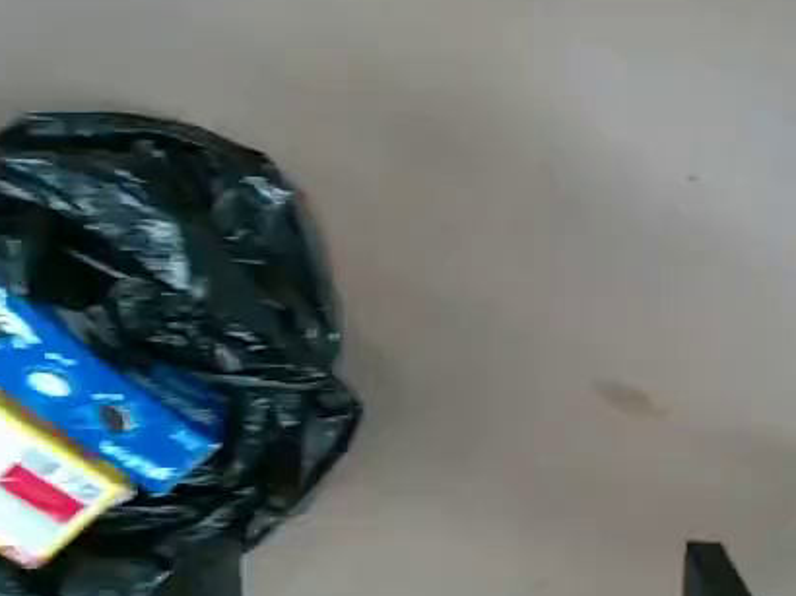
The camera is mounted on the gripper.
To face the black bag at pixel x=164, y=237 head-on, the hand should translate 17.7cm to the left and 5.7cm up.
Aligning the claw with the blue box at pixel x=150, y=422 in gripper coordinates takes 22.4cm to the left and 6.3cm down.
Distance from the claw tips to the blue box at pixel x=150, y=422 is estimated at 39.0cm.
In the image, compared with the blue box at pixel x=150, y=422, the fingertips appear lower.
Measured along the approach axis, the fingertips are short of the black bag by 24.7cm.
